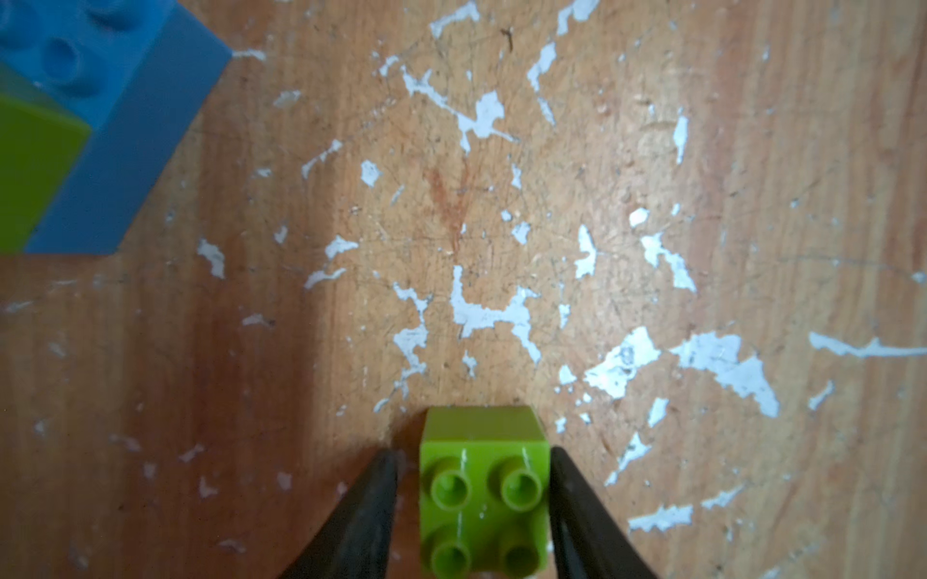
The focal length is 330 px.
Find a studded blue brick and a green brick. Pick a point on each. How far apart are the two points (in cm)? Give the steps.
Studded blue brick: at (127, 61), depth: about 7.2 cm
Green brick: at (484, 459), depth: about 7.8 cm
Gap across the image: about 11.7 cm
Depth gap = 7.8 - 7.2 = 0.6 cm
Distance = sqrt(gap across the image^2 + depth gap^2) = sqrt(11.7^2 + 0.6^2) = 11.7 cm
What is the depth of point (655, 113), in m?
0.093
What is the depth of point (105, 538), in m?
0.095
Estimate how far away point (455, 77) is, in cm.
9.0
